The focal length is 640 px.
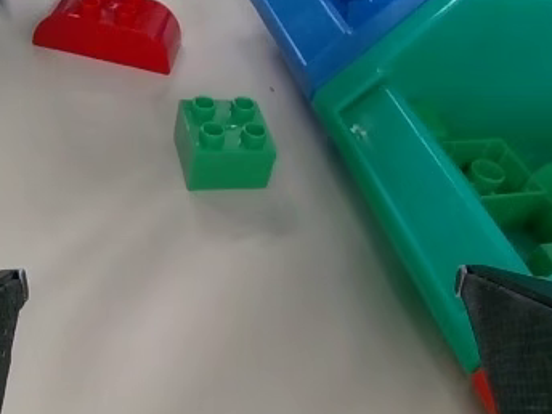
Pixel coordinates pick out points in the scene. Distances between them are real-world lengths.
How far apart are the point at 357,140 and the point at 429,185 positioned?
3.5 centimetres

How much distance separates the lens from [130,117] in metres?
0.26

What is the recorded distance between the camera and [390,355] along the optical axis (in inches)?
7.92

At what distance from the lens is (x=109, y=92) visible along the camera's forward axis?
26.9 centimetres

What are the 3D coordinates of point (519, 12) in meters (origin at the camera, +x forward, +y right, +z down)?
(0.238, 0.086, -0.069)

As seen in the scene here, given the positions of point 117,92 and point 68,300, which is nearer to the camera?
point 68,300

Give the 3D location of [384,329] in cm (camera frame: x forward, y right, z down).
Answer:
(20.8, 3.5, 4.0)

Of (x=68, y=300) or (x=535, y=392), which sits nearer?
(x=535, y=392)

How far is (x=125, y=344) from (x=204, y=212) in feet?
0.21

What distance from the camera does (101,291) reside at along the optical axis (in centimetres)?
19.5

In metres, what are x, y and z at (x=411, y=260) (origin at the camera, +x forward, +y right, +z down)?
(0.204, 0.042, 0.017)

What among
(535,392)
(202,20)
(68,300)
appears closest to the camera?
(535,392)

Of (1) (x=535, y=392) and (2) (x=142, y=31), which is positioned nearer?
(1) (x=535, y=392)

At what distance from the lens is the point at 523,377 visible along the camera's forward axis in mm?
87

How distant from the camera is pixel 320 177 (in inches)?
10.18

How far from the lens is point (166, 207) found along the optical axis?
0.23 meters

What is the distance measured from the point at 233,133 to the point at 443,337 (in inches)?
4.08

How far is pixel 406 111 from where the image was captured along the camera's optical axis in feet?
0.73

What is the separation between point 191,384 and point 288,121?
0.14 m

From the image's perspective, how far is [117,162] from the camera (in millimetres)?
239

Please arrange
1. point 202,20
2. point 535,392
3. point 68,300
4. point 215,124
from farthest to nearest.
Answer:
point 202,20, point 215,124, point 68,300, point 535,392

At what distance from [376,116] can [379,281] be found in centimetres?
5.8

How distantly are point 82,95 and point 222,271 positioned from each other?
10.7 cm
